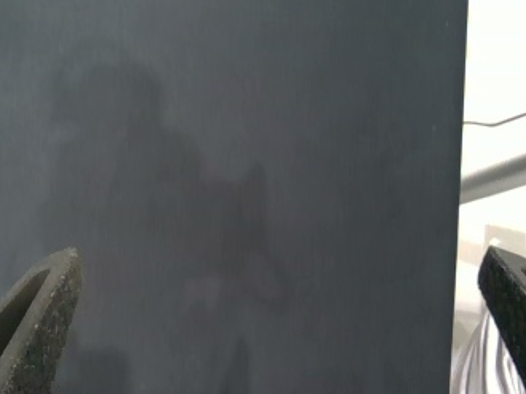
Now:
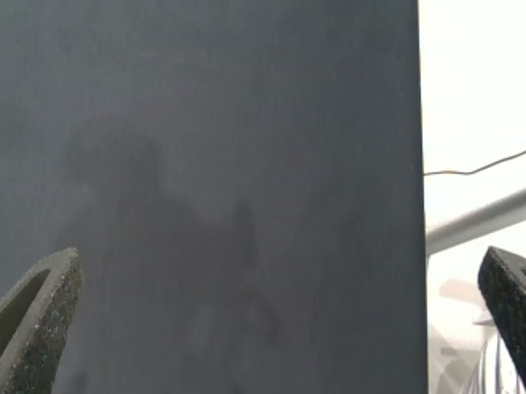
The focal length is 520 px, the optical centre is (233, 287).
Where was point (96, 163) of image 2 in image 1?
[102, 78]
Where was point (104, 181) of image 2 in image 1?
[110, 99]
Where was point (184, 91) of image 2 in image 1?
[204, 1]
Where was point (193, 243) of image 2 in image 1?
[208, 176]
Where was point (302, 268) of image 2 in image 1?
[325, 212]
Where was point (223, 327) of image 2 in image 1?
[237, 272]
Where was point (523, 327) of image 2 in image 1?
on the gripper
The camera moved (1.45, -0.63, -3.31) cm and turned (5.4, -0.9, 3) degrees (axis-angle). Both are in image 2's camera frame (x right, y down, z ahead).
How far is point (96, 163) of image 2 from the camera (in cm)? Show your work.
In image 1: (102, 78)
Lens distortion: small
Without the rotation = (102, 78) rotated by (-5.4, 0.9, -3) degrees = (106, 140)
Shift in y = 140 - 163 = -23 px
Pixels from centre = 140 - 287 = -147 px
Depth = (focal length · move down - pixels from centre · move ahead) / shift = (520 · (-0.63) - (-147) · (-3.31)) / (-23) = (-327.6 - 486.57) / (-23) = -814.17 / (-23) = 35.4 cm
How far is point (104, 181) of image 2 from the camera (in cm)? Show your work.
In image 1: (110, 99)
Lens distortion: small
Without the rotation = (110, 99) rotated by (-5.4, 0.9, -3) degrees = (114, 159)
Shift in y = 159 - 181 = -22 px
Pixels from centre = 159 - 287 = -128 px
Depth = (focal length · move down - pixels from centre · move ahead) / shift = (520 · (-0.63) - (-128) · (-3.31)) / (-22) = (-327.6 - 423.68) / (-22) = -751.28 / (-22) = 34.1 cm
